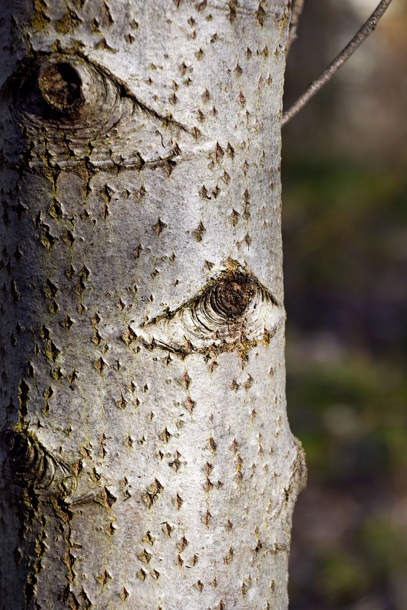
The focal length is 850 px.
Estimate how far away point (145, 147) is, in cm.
51.7
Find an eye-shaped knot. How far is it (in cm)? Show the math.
Position in the image: (219, 317)
Edges: (137, 333), (275, 301)
Span in the image = sqrt((275 - 137)^2 + (333 - 301)^2) = 142 px
Physical span ≈ 9.0 cm
Depth = focal length * physical span / span in the image = 850 * 9.0 / 142 = 53.9 cm
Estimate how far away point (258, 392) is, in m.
0.568
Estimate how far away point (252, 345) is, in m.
0.560
